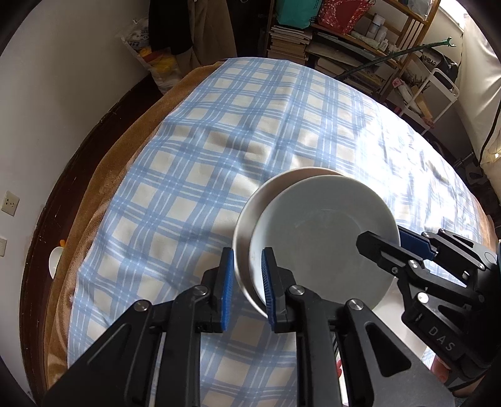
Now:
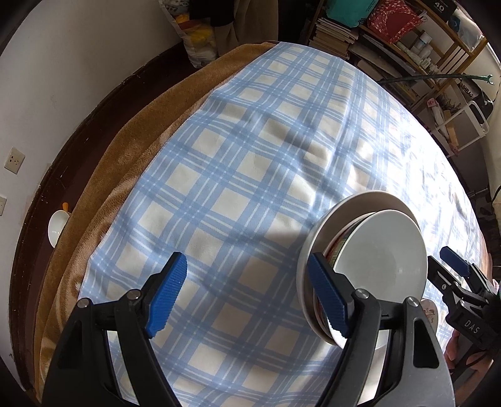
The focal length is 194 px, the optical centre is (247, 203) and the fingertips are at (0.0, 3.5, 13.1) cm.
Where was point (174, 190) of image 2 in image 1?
[137, 205]
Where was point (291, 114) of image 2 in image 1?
[232, 122]
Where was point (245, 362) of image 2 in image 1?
[213, 354]
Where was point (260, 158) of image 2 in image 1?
[205, 166]
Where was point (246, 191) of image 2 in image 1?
[194, 196]
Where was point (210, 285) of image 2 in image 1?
[172, 281]
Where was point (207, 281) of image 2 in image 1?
[169, 278]
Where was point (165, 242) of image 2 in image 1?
[133, 248]
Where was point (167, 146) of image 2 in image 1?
[131, 170]
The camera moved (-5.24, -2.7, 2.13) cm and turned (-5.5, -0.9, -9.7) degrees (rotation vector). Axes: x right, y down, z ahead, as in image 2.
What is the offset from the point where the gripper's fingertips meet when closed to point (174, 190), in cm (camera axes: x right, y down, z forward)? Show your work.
In image 1: (137, 205)
Lens distortion: too large to triangulate
Depth ≈ 18.9 cm
Right of the camera ≈ -7.5 cm
Down from the camera ≈ -1.4 cm
From the fingertips = (right, down, depth) - fingertips = (-7.5, -1.4, 18.9) - (0.0, 3.5, 13.1) = (-7.5, -4.9, 5.8) cm
Between the fingers? no
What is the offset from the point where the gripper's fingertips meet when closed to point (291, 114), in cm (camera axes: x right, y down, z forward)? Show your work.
In image 1: (232, 122)
Lens distortion: too large to triangulate
Depth ≈ 22.6 cm
Right of the camera ≈ 5.6 cm
Down from the camera ≈ -11.6 cm
From the fingertips = (right, down, depth) - fingertips = (5.6, -11.6, 22.6) - (0.0, 3.5, 13.1) = (5.6, -15.1, 9.5) cm
Between the fingers? no
